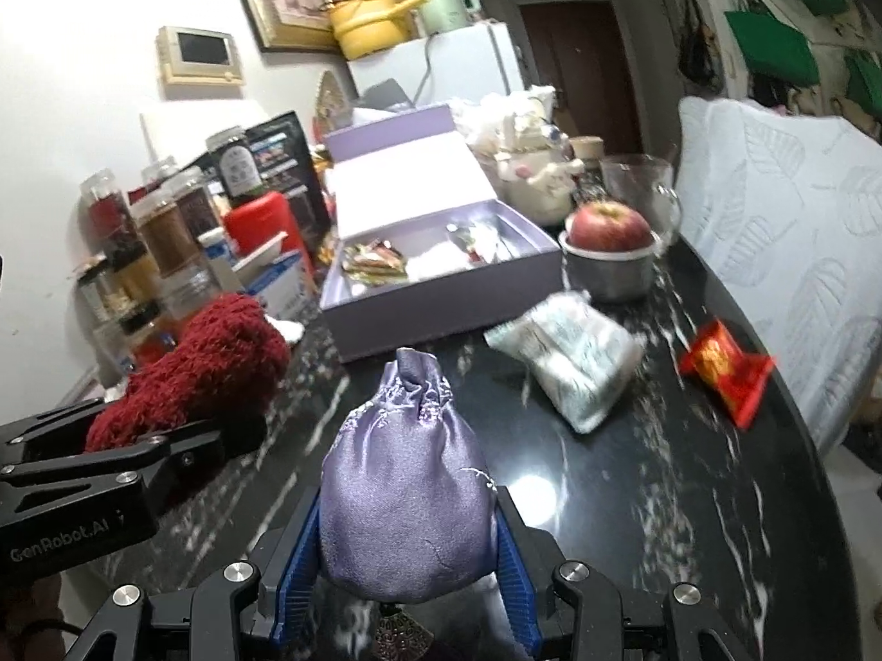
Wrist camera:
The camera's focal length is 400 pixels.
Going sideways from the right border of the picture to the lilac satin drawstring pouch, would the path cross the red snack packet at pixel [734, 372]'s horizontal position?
Yes.
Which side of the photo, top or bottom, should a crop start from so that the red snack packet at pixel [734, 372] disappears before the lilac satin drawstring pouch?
Top.
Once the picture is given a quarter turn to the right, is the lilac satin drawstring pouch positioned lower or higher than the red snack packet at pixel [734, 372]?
Higher.
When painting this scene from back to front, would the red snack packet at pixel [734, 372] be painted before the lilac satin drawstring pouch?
Yes.
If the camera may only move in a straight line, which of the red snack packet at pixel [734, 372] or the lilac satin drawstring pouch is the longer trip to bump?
The red snack packet.
